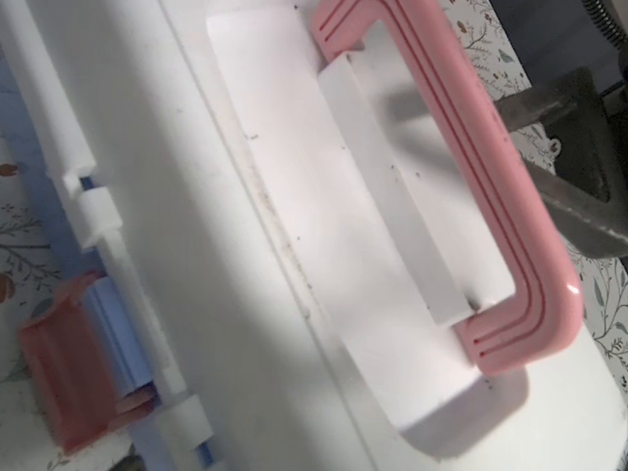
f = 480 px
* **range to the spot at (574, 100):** 16 cm
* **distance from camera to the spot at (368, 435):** 11 cm
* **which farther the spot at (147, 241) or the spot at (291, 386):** The spot at (147, 241)
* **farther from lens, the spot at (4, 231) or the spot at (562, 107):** The spot at (4, 231)
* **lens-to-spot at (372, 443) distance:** 11 cm
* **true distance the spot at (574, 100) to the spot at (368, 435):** 13 cm
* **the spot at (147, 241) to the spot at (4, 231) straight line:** 11 cm
